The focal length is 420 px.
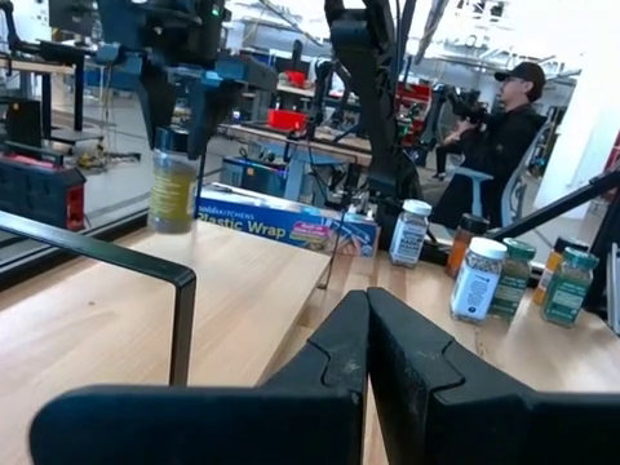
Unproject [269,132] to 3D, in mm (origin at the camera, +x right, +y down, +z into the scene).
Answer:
(-225, -557, 2343)

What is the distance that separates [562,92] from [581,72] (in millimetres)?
244

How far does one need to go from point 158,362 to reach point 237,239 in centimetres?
26.2

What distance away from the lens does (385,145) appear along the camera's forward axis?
650mm

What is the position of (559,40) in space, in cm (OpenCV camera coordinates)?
(223.6, -171.6, 364.9)

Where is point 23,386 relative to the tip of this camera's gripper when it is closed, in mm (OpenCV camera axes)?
(-188, 74, 148)

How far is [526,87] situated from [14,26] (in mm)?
3255

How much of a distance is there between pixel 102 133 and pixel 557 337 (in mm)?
4041

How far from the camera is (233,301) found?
15.72 inches

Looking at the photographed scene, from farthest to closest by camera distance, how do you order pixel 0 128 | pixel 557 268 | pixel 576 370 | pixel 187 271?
pixel 0 128
pixel 557 268
pixel 576 370
pixel 187 271

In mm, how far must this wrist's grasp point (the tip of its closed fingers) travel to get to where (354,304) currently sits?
16

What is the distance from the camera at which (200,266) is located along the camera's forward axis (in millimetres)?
454

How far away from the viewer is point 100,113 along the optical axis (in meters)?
4.02

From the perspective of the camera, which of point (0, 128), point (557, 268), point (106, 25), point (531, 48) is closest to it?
point (106, 25)

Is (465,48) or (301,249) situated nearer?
(301,249)

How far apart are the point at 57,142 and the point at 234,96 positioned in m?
3.42

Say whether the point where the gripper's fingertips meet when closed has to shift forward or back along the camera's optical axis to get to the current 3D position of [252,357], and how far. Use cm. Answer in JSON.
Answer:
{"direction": "forward", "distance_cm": 21.8}

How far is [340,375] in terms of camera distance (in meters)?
0.06

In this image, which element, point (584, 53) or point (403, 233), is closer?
point (403, 233)

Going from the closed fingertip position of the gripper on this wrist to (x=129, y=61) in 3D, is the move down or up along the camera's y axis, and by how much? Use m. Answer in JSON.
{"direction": "up", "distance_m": 0.177}

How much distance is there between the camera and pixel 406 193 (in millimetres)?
709

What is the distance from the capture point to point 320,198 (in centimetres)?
244.4

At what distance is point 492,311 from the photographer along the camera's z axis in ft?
1.88

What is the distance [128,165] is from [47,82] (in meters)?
0.82

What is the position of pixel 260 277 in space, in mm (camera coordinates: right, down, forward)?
(-54, 49, 459)

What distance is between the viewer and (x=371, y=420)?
0.34 meters

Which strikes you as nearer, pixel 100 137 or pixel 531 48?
pixel 100 137
